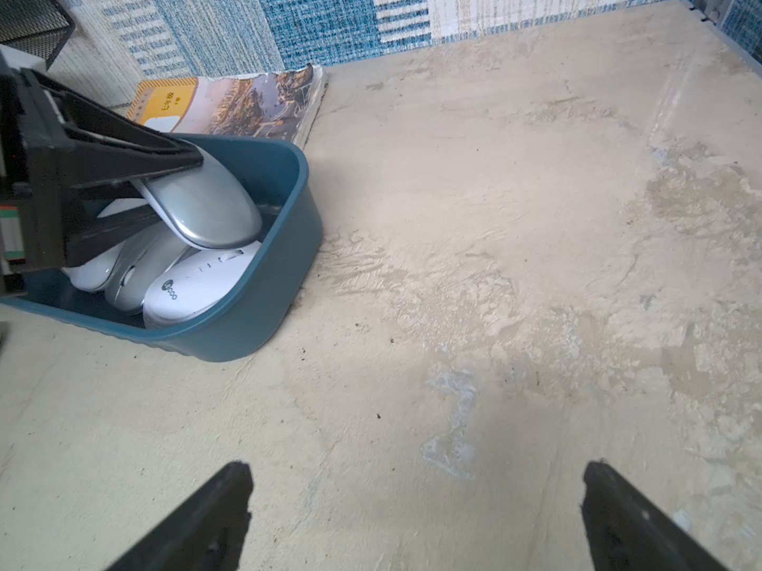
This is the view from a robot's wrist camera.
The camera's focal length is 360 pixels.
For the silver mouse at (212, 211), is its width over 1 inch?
Yes

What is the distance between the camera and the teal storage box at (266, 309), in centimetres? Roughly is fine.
24 centimetres

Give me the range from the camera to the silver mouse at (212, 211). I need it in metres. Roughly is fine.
0.24 metres

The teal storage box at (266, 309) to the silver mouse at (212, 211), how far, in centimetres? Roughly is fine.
7 centimetres

